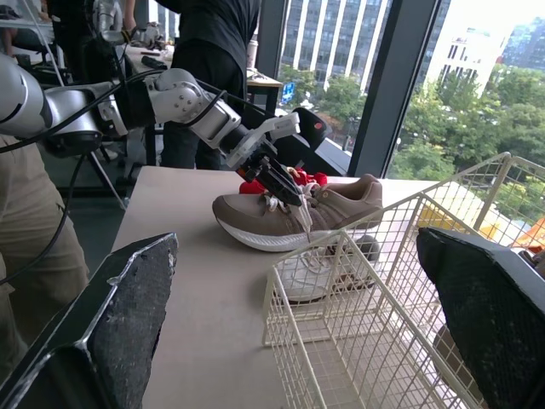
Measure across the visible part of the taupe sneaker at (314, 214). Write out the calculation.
Real span ≈ 23.2 cm
Edge pixels: (223, 228), (381, 205)
Apparent span = sqrt((381 - 223)^2 + (228 - 205)^2) = 160 px
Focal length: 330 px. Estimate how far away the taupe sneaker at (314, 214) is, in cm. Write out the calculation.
Distance from the camera = focal length * real span / apparent span = 330 * 23.2 / 160 = 47.9 cm
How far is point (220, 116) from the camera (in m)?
0.440
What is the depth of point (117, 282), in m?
0.067
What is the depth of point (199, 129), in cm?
44.8
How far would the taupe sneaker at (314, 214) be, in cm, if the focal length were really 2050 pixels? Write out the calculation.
Distance from the camera = focal length * real span / apparent span = 2050 * 23.2 / 160 = 297.2 cm
